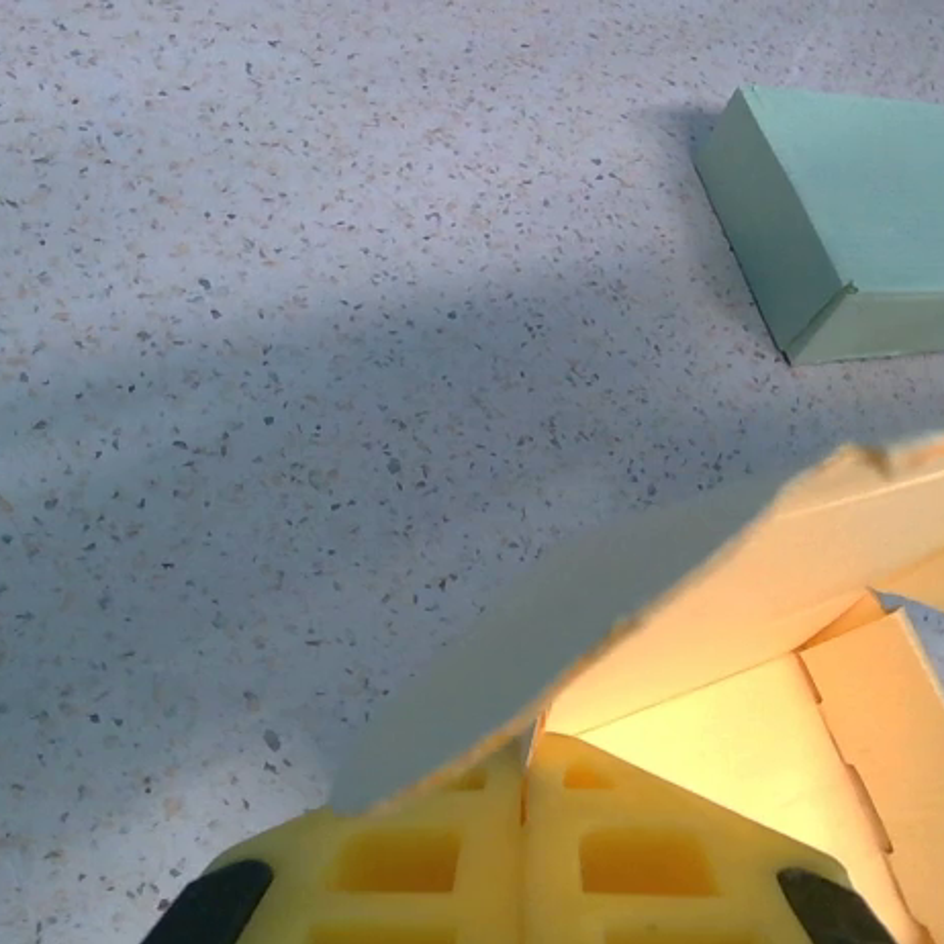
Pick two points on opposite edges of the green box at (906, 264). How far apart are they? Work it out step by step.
True size ~ 11.2 cm
Opposite edges: (894, 99), (914, 354)
Size in the image = sqrt((914 - 894)**2 + (354 - 99)**2) = 256 px
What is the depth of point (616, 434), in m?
0.271
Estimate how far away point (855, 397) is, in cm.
31.4
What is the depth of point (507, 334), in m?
0.276
